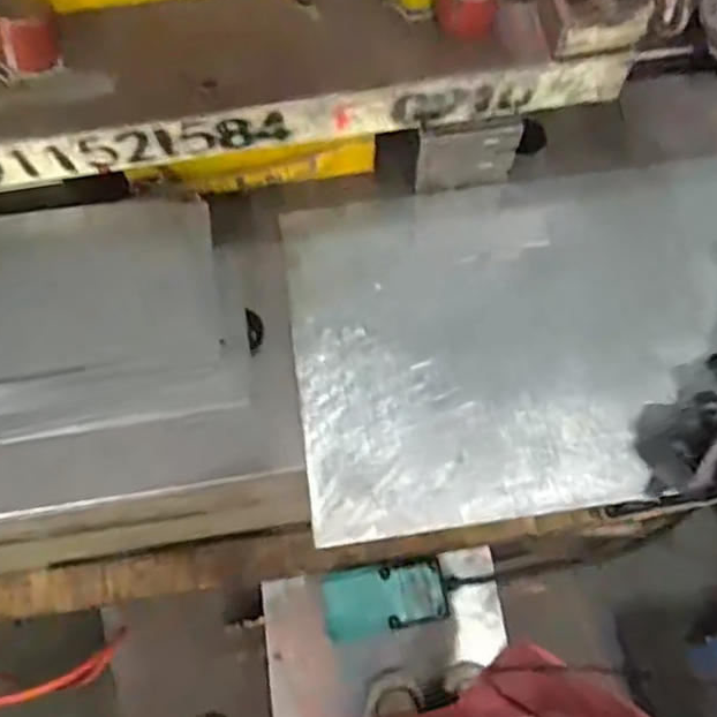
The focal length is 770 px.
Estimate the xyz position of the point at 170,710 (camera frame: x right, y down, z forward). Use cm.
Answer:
(-31.9, 59.5, 134.0)

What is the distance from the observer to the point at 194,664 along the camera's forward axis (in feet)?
4.37

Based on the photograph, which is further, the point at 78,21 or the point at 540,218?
the point at 540,218

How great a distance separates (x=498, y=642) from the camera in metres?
1.31

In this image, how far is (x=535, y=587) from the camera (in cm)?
135.9

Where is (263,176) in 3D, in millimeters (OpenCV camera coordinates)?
(-73, -140, 584)

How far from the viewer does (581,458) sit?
0.56m

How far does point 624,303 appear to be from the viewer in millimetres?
605

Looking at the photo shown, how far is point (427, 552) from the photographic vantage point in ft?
4.37

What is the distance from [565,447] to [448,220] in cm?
20.4

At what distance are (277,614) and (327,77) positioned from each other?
1.02 m

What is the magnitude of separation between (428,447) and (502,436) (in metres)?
0.06

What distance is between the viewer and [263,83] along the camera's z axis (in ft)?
1.76

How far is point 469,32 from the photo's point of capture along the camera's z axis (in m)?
0.49

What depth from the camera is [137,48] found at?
52.0 cm

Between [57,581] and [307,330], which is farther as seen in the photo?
[57,581]

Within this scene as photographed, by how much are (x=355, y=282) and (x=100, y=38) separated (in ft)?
0.83

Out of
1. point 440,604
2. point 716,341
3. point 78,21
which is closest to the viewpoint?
point 78,21

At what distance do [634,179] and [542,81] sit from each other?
16.1 cm

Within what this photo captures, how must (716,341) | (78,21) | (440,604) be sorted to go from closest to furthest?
(78,21)
(716,341)
(440,604)

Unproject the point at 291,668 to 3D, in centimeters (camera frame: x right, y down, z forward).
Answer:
(-11.3, 52.0, 132.8)

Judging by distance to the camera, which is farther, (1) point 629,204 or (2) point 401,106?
(1) point 629,204

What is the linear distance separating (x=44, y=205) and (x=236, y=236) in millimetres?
143
